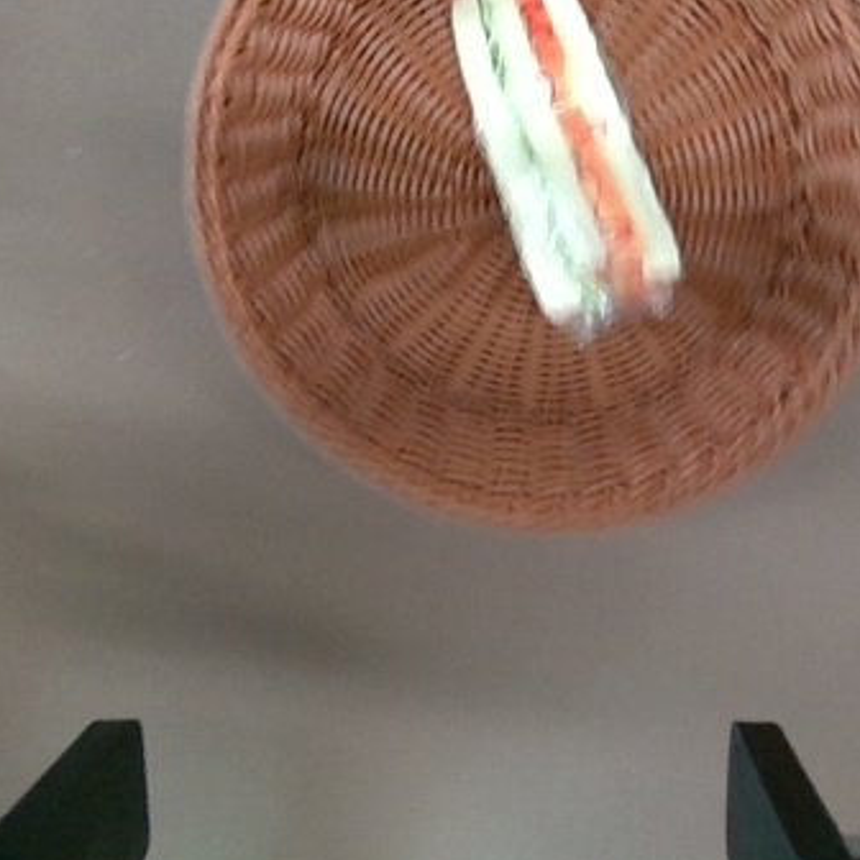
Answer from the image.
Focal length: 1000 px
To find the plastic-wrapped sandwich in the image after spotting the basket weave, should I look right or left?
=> Right
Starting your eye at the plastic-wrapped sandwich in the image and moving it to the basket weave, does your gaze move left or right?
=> Left
